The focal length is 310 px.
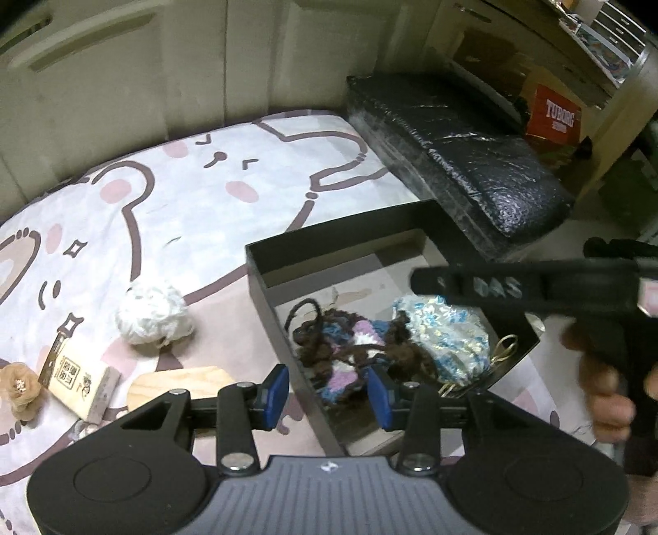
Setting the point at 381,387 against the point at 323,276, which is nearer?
the point at 381,387

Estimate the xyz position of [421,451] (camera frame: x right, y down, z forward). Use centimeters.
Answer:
(2.0, 3.7, 6.1)

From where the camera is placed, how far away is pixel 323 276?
0.294 meters

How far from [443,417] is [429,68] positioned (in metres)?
0.528

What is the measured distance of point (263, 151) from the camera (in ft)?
1.201

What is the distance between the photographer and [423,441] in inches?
2.54

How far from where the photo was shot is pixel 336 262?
0.985ft

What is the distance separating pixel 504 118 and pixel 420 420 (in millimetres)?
491

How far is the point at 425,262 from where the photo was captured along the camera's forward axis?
12.84 inches

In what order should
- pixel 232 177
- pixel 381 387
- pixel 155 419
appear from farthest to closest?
pixel 232 177 > pixel 381 387 > pixel 155 419

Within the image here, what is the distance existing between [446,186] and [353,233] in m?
0.138

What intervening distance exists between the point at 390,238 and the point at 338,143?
0.185m

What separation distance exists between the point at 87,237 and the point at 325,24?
37.6 cm

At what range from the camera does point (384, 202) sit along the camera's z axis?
374mm

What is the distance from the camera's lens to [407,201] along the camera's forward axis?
0.384m

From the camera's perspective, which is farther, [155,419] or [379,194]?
[379,194]

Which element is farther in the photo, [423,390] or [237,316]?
[237,316]

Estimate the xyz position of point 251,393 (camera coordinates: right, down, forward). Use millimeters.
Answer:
(-27, 35, 96)

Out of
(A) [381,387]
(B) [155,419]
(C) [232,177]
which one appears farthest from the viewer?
(C) [232,177]

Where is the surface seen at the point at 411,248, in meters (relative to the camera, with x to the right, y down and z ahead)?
(0.086, -0.044, 0.331)

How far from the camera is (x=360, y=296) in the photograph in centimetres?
29.2

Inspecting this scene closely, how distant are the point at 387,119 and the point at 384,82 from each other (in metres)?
0.085

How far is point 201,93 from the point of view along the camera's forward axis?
1.011 ft
